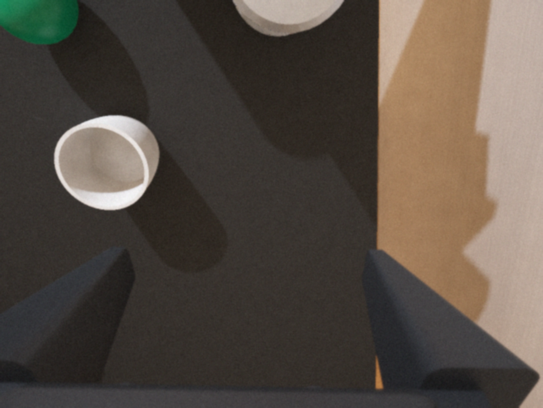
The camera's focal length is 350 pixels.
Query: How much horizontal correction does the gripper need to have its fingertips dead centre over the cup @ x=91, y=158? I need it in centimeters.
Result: About 12 centimeters.
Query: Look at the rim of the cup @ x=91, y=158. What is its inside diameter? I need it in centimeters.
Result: About 7 centimeters.
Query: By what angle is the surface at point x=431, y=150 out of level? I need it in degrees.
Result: About 90°.
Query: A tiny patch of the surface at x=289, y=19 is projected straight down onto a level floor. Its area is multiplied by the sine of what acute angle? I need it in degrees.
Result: About 90°.
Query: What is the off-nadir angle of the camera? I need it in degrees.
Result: About 24°.
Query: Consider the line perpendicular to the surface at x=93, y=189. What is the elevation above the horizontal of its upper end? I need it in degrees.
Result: About 3°.
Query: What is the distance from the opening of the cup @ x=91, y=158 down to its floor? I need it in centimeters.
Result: About 5 centimeters.
